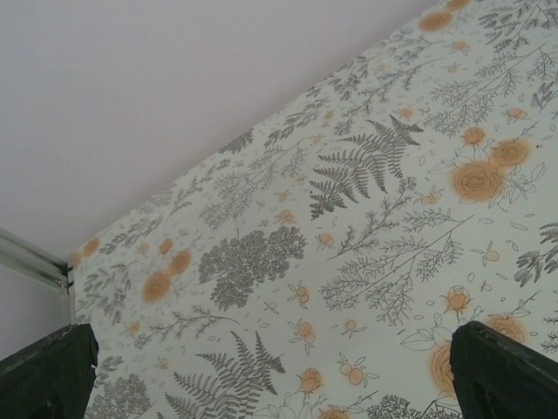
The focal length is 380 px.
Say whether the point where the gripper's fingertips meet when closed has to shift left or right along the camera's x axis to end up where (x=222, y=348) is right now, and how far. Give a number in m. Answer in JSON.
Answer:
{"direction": "left", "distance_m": 0.054}

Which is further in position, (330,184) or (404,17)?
(404,17)

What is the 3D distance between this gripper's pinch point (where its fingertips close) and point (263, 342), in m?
0.276

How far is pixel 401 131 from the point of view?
1.399ft

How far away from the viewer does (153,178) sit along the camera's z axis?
537 mm

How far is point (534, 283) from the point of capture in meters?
0.296

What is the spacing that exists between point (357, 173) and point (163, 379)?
296 millimetres

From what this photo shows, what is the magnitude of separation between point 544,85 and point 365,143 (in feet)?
0.598

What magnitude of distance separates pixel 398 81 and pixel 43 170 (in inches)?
18.05

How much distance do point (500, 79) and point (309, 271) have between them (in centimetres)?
29.2

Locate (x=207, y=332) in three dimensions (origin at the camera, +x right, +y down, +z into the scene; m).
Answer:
(-0.075, 0.126, 0.386)

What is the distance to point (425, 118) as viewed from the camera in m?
0.424

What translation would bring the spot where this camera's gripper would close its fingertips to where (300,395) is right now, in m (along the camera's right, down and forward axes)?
(0.020, 0.123, 0.223)

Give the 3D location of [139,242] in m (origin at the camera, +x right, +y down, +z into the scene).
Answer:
(-0.188, 0.044, 0.501)

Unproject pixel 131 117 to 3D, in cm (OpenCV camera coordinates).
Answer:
(-18.7, -11.6, 46.7)

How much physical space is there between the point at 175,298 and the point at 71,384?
0.356m

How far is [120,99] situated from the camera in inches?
17.62

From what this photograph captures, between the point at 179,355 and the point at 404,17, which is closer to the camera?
the point at 179,355

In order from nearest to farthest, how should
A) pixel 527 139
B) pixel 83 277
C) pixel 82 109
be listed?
pixel 527 139 < pixel 82 109 < pixel 83 277

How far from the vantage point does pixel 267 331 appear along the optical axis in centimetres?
36.1

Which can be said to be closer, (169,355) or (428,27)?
(169,355)

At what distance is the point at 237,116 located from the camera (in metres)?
0.530

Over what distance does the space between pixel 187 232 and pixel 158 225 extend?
56 millimetres

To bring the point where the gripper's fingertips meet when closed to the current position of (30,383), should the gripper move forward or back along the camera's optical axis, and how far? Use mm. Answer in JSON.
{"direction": "back", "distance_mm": 26}

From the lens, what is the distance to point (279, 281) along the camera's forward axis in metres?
0.385

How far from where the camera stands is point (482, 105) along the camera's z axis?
40.3 centimetres

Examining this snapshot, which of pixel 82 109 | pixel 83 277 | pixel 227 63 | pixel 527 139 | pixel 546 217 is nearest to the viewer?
pixel 546 217
